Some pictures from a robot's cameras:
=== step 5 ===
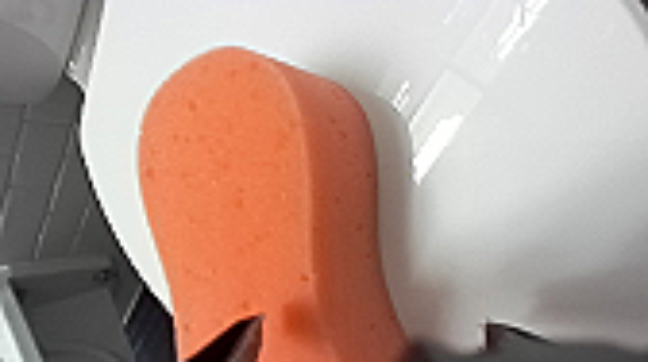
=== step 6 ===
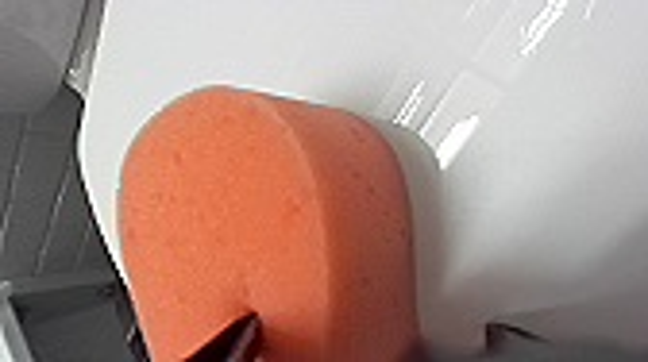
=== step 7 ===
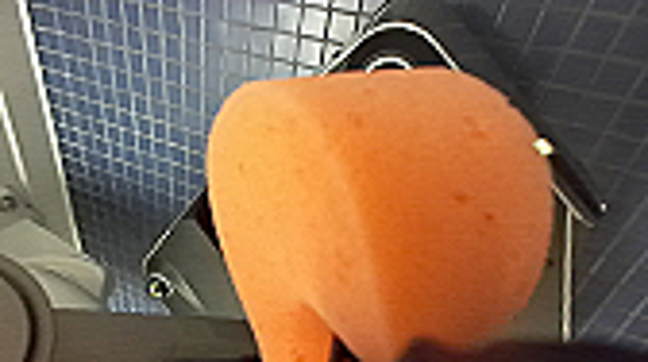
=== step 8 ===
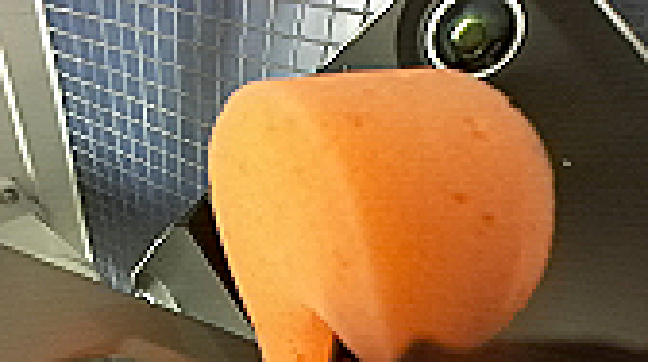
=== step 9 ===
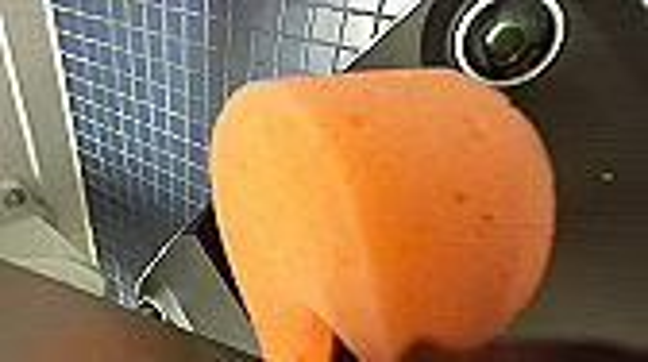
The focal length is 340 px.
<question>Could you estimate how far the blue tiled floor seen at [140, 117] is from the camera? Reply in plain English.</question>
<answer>It's 0.792 m away.</answer>
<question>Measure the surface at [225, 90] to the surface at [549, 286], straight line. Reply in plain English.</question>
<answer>The distance is about 0.589 m.</answer>
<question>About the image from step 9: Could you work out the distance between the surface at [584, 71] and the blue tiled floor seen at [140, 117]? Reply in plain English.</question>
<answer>Best guess: 0.833 m.</answer>
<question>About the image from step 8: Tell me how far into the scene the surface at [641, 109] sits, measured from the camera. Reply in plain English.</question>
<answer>That's 0.180 m.</answer>
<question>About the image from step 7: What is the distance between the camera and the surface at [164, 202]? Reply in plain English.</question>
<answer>The camera is 0.962 m from the surface at [164, 202].</answer>
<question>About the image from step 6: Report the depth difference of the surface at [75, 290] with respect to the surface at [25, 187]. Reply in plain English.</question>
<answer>Around 0.211 m, I think.</answer>
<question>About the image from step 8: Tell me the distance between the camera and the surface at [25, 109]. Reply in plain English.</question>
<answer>0.850 m or so.</answer>
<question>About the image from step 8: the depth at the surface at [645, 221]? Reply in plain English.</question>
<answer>The surface at [645, 221] sits about 0.196 m away.</answer>
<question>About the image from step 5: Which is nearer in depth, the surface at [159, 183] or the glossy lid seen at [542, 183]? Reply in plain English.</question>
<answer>The glossy lid seen at [542, 183], by the look of it.</answer>
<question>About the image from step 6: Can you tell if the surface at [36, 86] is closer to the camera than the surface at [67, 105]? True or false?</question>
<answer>true</answer>
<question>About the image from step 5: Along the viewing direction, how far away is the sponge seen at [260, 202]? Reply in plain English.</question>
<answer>Looks like 0.140 m.</answer>
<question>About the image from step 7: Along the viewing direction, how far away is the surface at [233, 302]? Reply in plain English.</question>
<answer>Looks like 0.573 m.</answer>
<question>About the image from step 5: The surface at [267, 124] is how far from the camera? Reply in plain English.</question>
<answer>Roughly 0.135 m.</answer>
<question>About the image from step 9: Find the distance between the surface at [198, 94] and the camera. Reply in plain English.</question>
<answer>Its depth is about 0.683 m.</answer>
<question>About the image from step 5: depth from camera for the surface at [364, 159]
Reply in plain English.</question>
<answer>0.155 m or so.</answer>
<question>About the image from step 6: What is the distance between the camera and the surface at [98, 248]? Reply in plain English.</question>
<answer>The depth is 0.856 m.</answer>
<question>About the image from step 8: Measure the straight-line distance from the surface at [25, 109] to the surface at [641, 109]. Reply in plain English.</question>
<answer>My estimate is 1.143 m.</answer>
